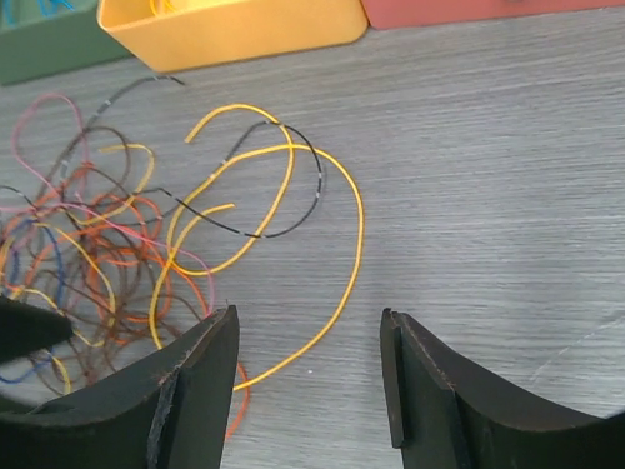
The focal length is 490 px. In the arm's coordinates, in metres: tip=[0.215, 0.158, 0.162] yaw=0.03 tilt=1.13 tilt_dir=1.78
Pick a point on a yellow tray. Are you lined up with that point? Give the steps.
Yellow tray: at (233, 14)
Spot straight below the gripper: (404, 352)
Error right in the picture ≈ -0.091 m
Error up in the picture ≈ 0.211 m
Picture right, in the arm's axes = (cos(yaw), sin(yaw)) = (cos(0.03), sin(0.03)) = (1.000, 0.030)
Picture up, in the arm's axes = (-sin(yaw), cos(yaw)) = (-0.030, 1.000)
Move = error right × picture right + error up × picture up = -0.091 × (1.000, 0.030) + 0.211 × (-0.030, 1.000) = (-0.097, 0.208) m
Goal = tip + move = (0.215, 0.158) + (-0.097, 0.208) = (0.118, 0.366) m
Distance to move = √((-0.097)² + 0.208²) = 0.230 m
Lined up (within 0.02 m)? 0.230 ≥ 0.02, so no
